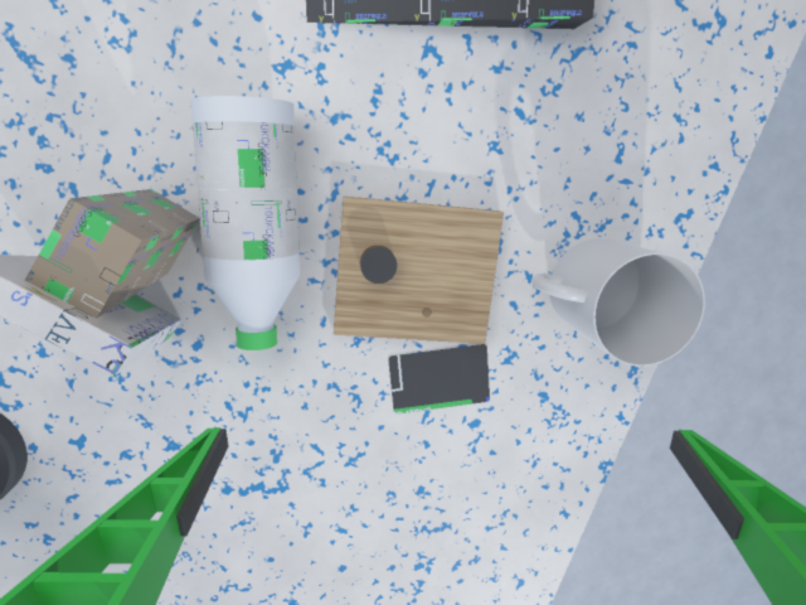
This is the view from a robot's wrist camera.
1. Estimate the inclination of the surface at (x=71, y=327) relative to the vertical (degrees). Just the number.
78
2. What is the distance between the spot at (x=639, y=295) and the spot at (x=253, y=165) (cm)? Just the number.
33.2
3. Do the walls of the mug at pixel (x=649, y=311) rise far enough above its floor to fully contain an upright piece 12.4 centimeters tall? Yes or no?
No.
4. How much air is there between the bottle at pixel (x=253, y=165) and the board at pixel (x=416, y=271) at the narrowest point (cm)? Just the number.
3.2
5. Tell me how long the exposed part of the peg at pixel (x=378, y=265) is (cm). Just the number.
1.4
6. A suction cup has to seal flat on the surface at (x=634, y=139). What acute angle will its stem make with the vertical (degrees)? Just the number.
0
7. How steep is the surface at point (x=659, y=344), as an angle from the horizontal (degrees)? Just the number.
89
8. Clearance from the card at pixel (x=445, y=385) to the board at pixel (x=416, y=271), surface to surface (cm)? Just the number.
0.4
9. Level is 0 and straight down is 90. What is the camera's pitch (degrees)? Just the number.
75
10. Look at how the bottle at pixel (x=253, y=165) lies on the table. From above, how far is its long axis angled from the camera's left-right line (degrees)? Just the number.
89
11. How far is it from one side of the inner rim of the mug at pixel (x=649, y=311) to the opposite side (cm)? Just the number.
8.0
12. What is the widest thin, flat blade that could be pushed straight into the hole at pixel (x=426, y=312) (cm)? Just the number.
0.8
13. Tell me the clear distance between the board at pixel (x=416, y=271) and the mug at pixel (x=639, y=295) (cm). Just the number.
3.0
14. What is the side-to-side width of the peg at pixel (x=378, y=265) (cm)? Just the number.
2.8
